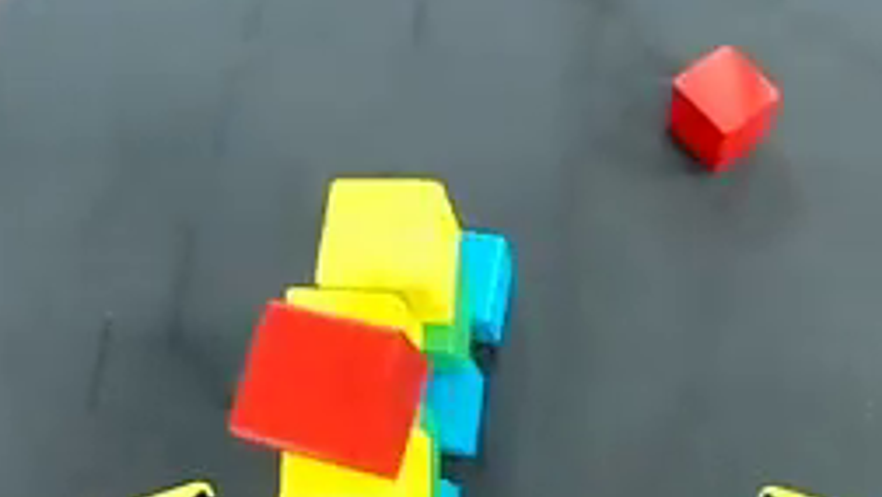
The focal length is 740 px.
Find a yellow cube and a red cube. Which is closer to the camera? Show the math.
Yellow cube: pixel (390, 229), depth ≈ 19.0 cm
Red cube: pixel (722, 99), depth ≈ 26.0 cm
Compare the depths: 19.0 < 26.0
Closer to the camera: yellow cube
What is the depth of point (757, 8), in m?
0.313
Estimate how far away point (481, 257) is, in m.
0.248
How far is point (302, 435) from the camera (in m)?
0.141
